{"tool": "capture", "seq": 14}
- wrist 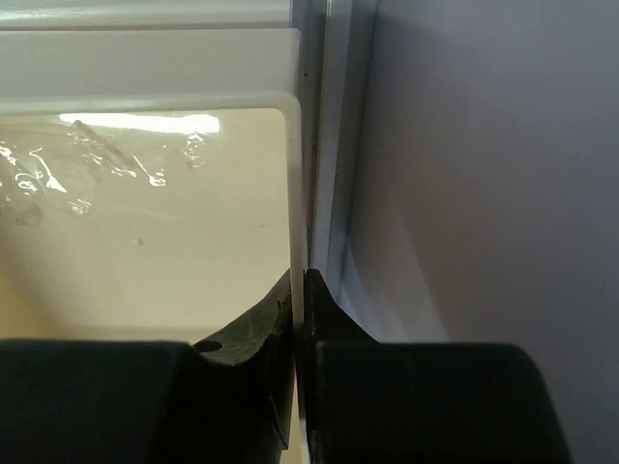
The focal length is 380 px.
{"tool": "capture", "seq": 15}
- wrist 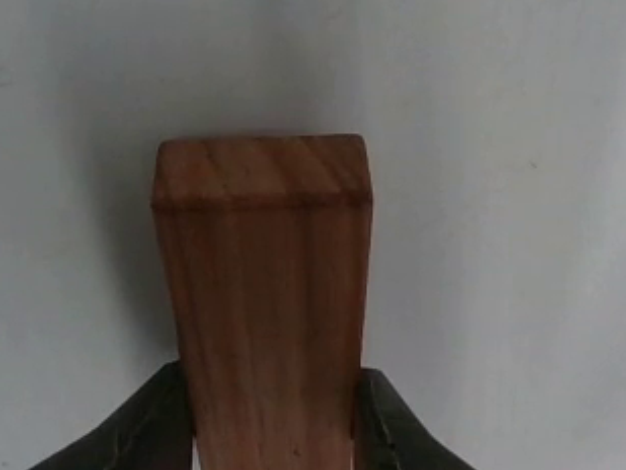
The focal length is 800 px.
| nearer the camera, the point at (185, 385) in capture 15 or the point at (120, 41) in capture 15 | the point at (120, 41) in capture 15 |
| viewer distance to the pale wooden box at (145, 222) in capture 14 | 0.17m |
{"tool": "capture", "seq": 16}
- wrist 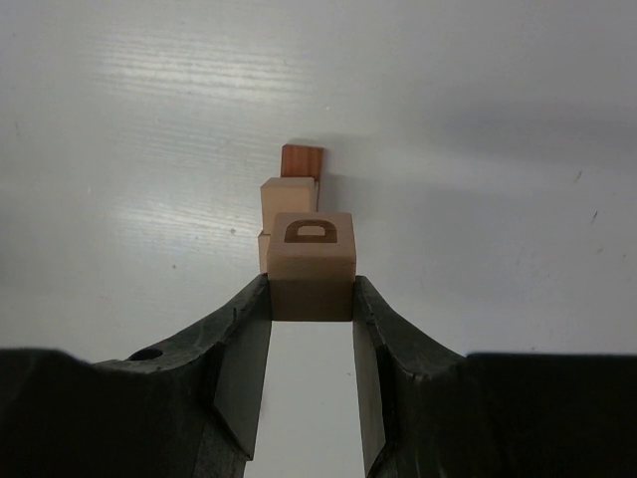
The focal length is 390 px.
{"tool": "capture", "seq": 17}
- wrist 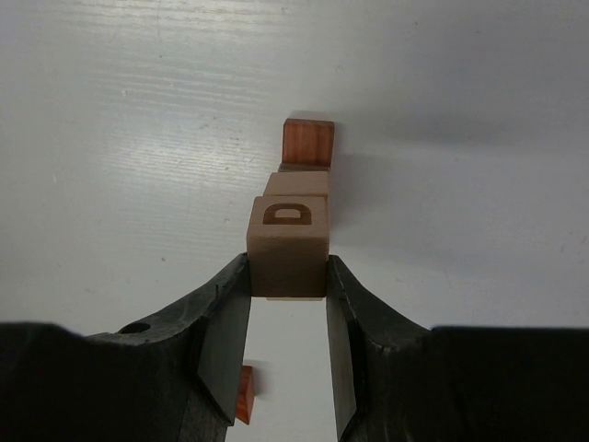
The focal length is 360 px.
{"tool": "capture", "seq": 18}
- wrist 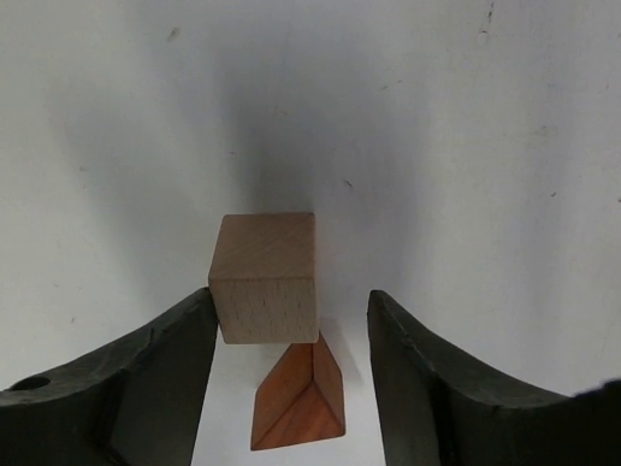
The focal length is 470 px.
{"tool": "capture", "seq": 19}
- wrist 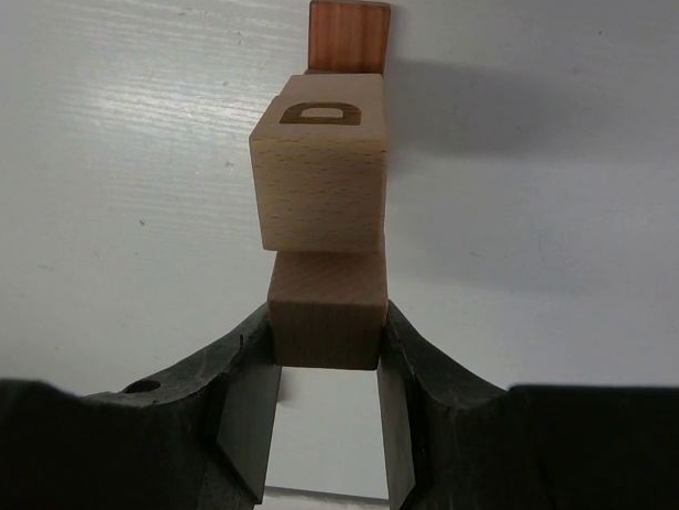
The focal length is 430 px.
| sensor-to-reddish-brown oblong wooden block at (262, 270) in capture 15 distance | 0.11m |
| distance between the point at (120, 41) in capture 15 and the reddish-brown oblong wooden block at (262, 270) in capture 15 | 0.04m |
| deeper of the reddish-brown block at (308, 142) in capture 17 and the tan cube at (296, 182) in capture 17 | the reddish-brown block |
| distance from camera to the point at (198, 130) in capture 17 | 0.23m |
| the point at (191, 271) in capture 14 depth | 0.19m |
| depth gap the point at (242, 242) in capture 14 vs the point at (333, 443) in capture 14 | 0.15m |
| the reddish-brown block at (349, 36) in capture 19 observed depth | 0.16m |
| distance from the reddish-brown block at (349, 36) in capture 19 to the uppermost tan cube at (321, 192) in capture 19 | 0.09m |
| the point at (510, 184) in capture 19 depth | 0.21m |
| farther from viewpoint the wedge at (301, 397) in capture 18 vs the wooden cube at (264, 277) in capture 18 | the wedge |
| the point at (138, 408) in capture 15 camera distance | 0.12m |
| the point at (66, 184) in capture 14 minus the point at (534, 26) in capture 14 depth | 0.08m |
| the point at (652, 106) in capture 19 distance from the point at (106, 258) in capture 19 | 0.28m |
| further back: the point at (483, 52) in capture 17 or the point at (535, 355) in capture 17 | the point at (483, 52) in capture 17 |
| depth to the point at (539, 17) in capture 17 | 0.19m |
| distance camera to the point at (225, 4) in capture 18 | 0.11m |
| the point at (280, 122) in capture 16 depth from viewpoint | 0.29m |
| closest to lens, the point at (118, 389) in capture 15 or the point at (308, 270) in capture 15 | the point at (308, 270) in capture 15 |
